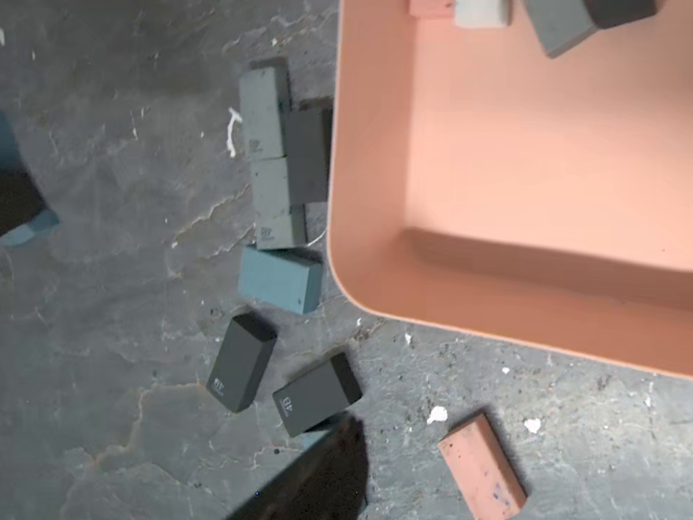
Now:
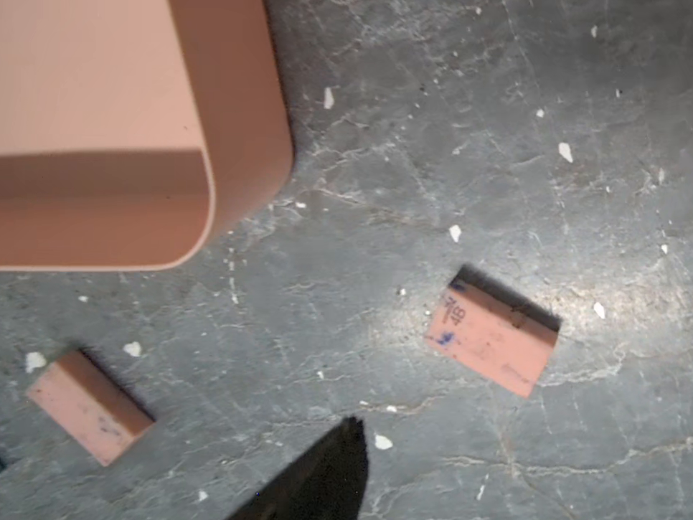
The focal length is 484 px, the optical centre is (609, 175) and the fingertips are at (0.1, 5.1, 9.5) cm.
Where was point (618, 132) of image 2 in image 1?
out of view
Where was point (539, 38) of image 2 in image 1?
out of view
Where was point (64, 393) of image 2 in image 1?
[472, 452]
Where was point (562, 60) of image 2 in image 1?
out of view
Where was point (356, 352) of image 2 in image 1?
out of view
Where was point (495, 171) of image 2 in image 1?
out of view
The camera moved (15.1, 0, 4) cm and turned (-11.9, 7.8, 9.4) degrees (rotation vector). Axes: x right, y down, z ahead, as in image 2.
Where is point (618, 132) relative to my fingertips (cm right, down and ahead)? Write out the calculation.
Match in image 1: out of view, so can't triangulate
Depth ~ 16.4 cm
Right of the camera = (x - centre x) * depth / focal length = (618 - 609) * 16.4 / 484 = 0.3 cm
Down from the camera = (y - centre y) * depth / focal length = (132 - 175) * 16.4 / 484 = -1.5 cm
From the fingertips = (right, down, depth) - fingertips = (0.3, -1.5, 16.4) - (0.1, 5.1, 9.5) = (0.2, -6.6, 6.9) cm
If I closed now, would that point be between the fingertips? no
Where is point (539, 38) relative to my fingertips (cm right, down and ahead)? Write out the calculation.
Match in image 1: out of view, so can't triangulate
Depth ~ 15.9 cm
Right of the camera ~ -2.3 cm
Down from the camera ~ -4.2 cm
From the fingertips = (right, down, depth) - fingertips = (-2.3, -4.2, 15.9) - (0.1, 5.1, 9.5) = (-2.4, -9.3, 6.4) cm
If I closed now, would that point be between the fingertips? no
